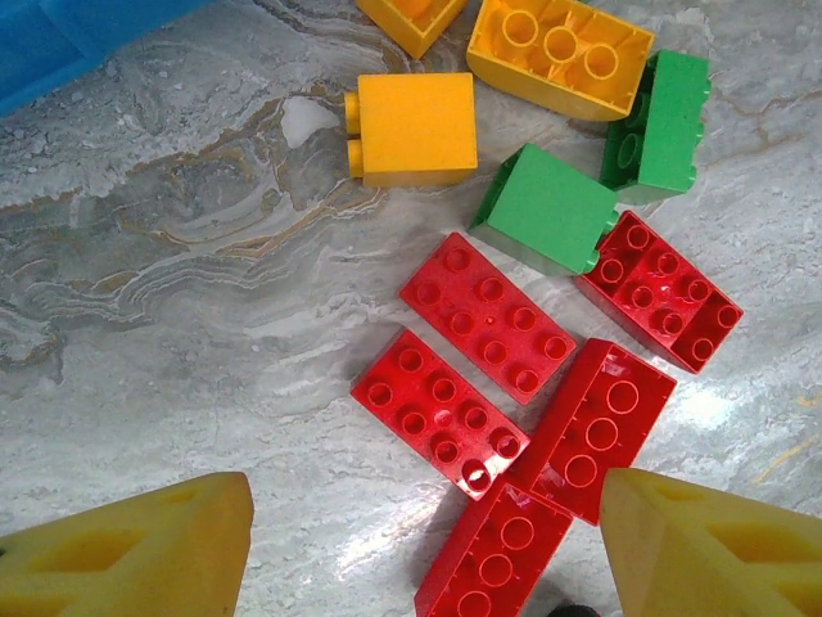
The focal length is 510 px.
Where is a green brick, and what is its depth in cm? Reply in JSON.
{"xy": [649, 167], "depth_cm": 17.6}
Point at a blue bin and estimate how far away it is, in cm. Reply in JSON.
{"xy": [53, 39], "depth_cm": 14.7}
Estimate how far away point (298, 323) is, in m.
0.196
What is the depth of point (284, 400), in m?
0.197
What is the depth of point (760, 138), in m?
0.214
